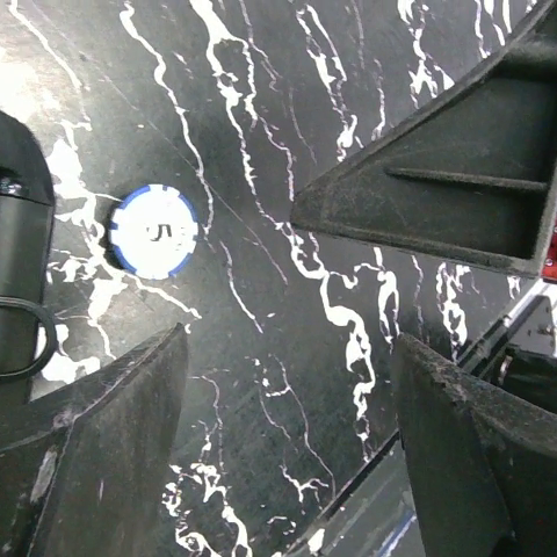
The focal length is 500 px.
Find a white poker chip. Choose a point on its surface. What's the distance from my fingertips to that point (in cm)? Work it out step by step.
Where the fingertips would meet: at (284, 343), depth ≈ 14.9 cm
White poker chip: at (152, 221), depth ≈ 21.6 cm
Forward = object depth - fingertip depth = 21.6 - 14.9 = 6.7 cm
Right of the fingertips ≈ -5.8 cm
Down from the fingertips ≈ -4.4 cm
Total distance = √(forward² + right² + down²) = √(6.7² + (-5.8)² + (-4.4)²) = 9.9 cm
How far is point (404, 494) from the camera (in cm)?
36.7
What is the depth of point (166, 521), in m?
0.237
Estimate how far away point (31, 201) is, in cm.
16.7
